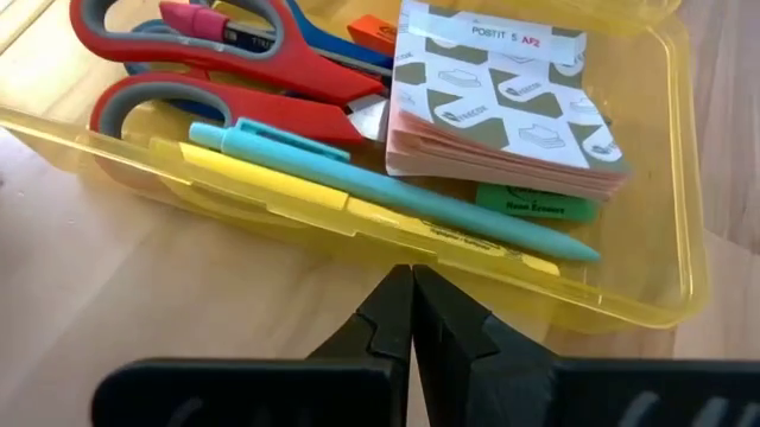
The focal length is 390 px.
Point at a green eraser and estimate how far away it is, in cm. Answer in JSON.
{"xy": [520, 202], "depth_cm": 14.3}
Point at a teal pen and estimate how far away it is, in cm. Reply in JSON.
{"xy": [259, 144], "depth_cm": 12.7}
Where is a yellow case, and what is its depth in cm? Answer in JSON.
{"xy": [643, 290], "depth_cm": 14.1}
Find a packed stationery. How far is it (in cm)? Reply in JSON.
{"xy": [496, 120], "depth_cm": 13.6}
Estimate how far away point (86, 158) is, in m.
0.132
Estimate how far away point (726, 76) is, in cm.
19.5
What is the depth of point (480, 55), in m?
0.152
